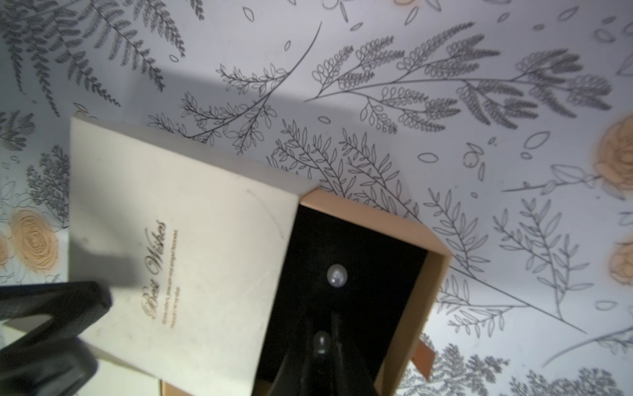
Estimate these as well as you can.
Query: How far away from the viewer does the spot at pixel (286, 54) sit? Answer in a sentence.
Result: In this image, the depth of the spot at pixel (286, 54) is roughly 3.8 inches.
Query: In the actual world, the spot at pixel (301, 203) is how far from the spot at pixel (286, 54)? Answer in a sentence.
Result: Measured in 3D, the distance from the spot at pixel (301, 203) to the spot at pixel (286, 54) is 2.6 inches.
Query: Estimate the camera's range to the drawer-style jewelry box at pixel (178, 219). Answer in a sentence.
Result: From where the picture was taken, the drawer-style jewelry box at pixel (178, 219) is about 3.2 inches away.
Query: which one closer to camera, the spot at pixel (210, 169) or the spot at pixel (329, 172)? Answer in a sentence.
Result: Comparing how far the spot at pixel (210, 169) and the spot at pixel (329, 172) are from the camera, the nearer is the spot at pixel (210, 169).
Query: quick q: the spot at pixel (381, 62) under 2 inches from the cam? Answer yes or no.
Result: no
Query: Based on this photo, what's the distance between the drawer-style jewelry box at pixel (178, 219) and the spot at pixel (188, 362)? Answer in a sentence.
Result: The distance separating the drawer-style jewelry box at pixel (178, 219) and the spot at pixel (188, 362) is roughly 2.2 inches.
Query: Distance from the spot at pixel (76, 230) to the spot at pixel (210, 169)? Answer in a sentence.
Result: The actual distance between the spot at pixel (210, 169) and the spot at pixel (76, 230) is close to 2.7 inches.
